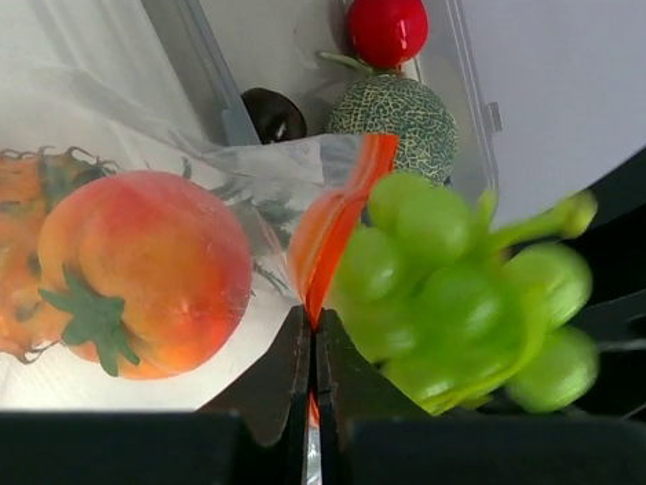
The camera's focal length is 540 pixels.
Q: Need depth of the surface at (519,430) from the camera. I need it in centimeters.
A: 3.4 cm
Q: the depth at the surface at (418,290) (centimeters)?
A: 16.5 cm
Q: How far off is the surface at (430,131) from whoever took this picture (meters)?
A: 0.449 m
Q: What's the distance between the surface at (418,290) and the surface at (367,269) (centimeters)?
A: 1.7 cm
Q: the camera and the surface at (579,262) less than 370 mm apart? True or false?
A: true
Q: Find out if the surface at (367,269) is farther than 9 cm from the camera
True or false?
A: true
